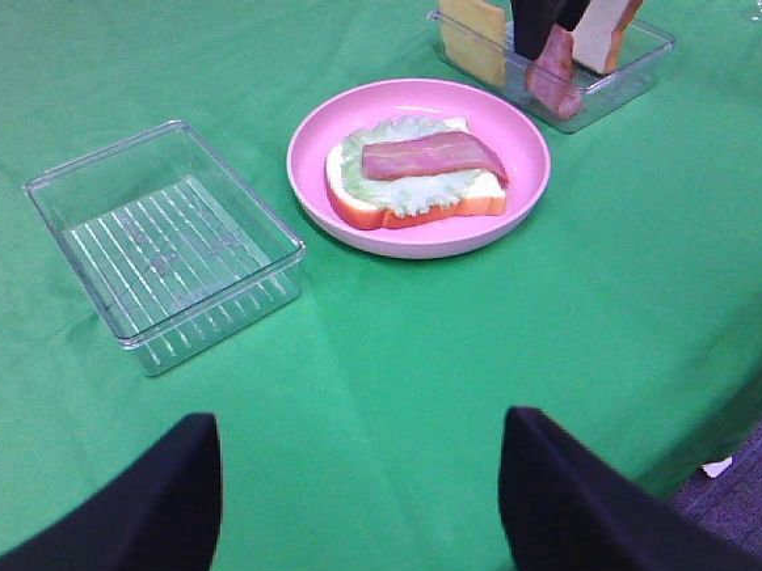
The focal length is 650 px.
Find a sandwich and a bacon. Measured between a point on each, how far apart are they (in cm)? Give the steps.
Sandwich: pixel (409, 170), depth ≈ 51.1 cm
Bacon: pixel (447, 151), depth ≈ 51.8 cm
Difference in the image plane ≈ 3.5 cm
Depth difference = 51.8 − 51.1 = 0.7 cm
Distance = √(difference in the image plane² + depth difference²) = √(3.5² + 0.7²) = 3.6 cm
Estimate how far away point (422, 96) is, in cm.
59.1
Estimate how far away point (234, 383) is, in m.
0.424
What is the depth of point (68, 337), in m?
0.452
